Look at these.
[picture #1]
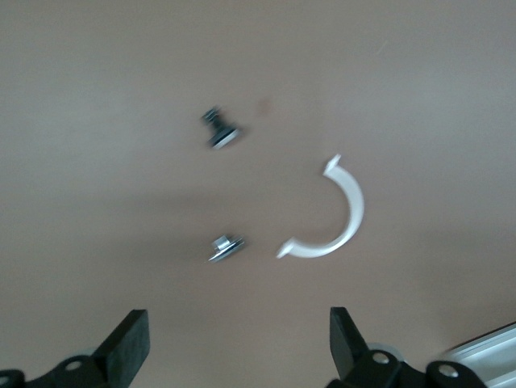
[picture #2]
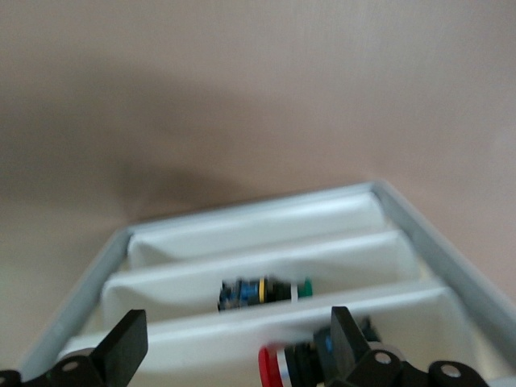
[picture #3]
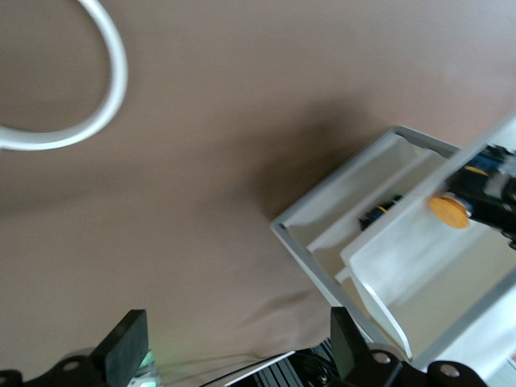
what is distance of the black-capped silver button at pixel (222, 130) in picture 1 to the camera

About 54.0 centimetres

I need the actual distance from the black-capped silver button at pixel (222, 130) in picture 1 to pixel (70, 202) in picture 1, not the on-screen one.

About 33.3 centimetres

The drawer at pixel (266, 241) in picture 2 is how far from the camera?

About 32.4 centimetres

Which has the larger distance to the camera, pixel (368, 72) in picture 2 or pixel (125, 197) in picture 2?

Pixel (125, 197) in picture 2

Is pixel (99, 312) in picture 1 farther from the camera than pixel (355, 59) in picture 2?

Yes

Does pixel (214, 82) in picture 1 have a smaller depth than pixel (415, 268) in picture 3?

No

